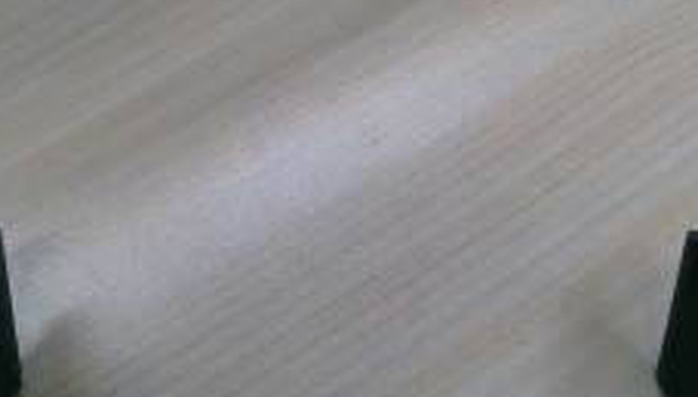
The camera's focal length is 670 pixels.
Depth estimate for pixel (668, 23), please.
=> About 0.201 metres.
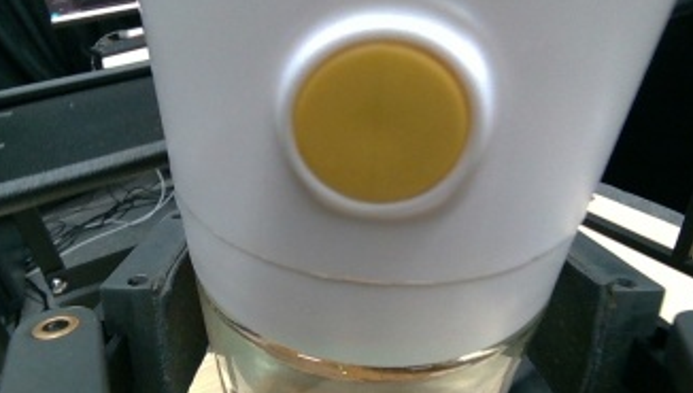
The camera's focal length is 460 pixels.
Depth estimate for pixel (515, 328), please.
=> About 0.066 metres.
